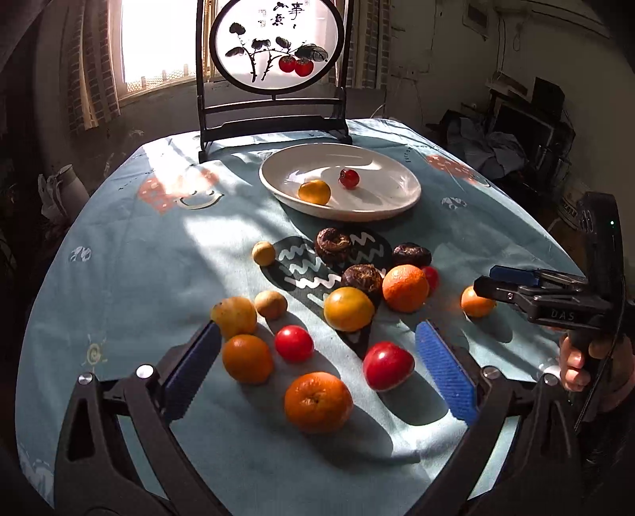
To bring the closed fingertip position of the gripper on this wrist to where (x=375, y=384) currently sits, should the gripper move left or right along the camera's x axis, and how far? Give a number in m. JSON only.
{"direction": "right", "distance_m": 0.042}

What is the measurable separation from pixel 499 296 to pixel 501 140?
1.393 m

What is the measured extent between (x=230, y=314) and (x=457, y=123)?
136.1 cm

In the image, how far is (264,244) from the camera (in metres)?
0.252

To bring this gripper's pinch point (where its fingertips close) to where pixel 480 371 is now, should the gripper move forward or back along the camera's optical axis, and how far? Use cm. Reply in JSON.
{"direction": "back", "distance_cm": 6.7}

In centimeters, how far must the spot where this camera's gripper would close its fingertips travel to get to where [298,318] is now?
9.3

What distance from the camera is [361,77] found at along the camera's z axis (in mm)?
867

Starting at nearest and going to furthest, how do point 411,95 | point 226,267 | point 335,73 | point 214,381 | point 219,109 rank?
point 214,381, point 226,267, point 219,109, point 335,73, point 411,95

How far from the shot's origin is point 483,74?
3.293 feet

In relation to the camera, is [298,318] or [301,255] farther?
[301,255]

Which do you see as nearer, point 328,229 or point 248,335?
point 248,335

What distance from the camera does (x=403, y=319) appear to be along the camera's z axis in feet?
0.717

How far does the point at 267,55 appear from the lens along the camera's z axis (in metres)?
0.411

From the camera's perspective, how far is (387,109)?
1.133 meters

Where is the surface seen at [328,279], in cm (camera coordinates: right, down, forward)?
(1.1, 2.9, 25.4)

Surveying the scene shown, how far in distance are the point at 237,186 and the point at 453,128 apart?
1.191 meters

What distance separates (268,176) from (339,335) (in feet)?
0.865

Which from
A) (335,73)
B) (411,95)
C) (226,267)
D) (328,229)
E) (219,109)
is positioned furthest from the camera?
(411,95)

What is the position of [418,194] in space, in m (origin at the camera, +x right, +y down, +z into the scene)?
(0.147, -0.084, 0.330)

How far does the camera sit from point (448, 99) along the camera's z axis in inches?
45.17

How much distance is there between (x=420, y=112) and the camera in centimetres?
119.1

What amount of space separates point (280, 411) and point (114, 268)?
0.258 meters

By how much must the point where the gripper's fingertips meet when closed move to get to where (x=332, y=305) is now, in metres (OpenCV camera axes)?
(0.012, 0.009, 0.064)

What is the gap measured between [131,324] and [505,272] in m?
0.400

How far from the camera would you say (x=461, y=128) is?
0.996 m

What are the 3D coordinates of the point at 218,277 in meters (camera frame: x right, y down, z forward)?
(-0.105, 0.027, 0.242)

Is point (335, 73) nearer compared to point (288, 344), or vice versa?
point (288, 344)
